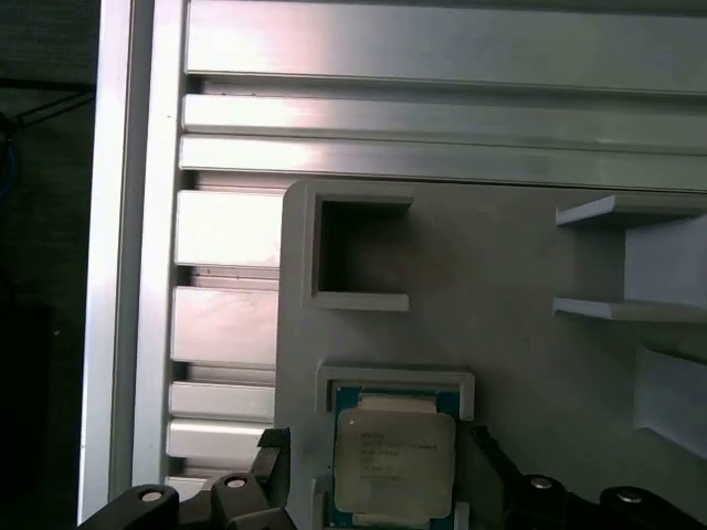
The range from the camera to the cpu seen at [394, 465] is 6.2 in.
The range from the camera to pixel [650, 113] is 7.0 in.
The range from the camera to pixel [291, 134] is 7.1 in.
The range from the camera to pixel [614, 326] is 6.7 in.
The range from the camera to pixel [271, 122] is 7.1 in.
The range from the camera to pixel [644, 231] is 6.2 in.
